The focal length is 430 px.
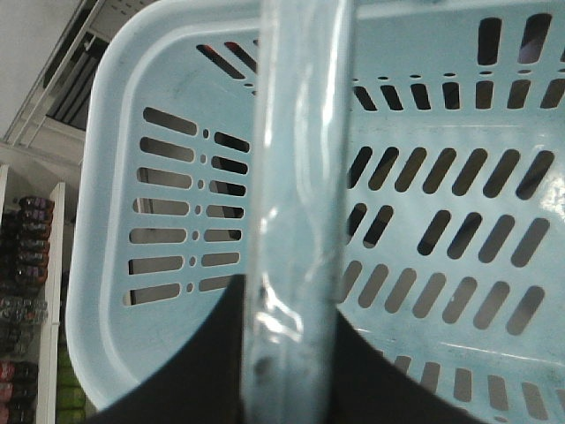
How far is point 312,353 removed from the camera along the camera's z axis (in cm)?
7.8

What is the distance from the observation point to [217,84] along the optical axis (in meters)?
0.26

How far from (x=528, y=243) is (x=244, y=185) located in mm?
197

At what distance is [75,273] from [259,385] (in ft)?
0.56

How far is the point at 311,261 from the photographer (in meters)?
0.08

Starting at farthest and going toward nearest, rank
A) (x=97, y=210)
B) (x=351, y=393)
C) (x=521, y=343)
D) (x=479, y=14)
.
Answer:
(x=521, y=343) → (x=97, y=210) → (x=479, y=14) → (x=351, y=393)

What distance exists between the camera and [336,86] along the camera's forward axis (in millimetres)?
85

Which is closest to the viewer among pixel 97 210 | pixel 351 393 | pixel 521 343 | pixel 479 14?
pixel 351 393

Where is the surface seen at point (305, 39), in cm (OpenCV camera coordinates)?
(0.6, -2.9, 8.4)

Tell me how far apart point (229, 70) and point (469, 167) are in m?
0.17

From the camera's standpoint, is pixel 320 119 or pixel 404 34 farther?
pixel 404 34

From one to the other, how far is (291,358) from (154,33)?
184mm

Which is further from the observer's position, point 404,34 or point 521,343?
point 521,343

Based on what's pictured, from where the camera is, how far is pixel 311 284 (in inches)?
3.24

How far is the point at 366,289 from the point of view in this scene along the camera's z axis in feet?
1.03

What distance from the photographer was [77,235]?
0.714 ft

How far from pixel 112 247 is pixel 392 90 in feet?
0.59

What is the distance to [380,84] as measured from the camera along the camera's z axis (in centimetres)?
25.3

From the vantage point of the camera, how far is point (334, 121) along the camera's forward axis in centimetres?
8.5

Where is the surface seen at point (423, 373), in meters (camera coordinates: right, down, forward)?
(0.094, 0.113, 0.278)

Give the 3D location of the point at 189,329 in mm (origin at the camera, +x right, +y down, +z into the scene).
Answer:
(-52, 85, 273)

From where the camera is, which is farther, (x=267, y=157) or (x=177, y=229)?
(x=177, y=229)
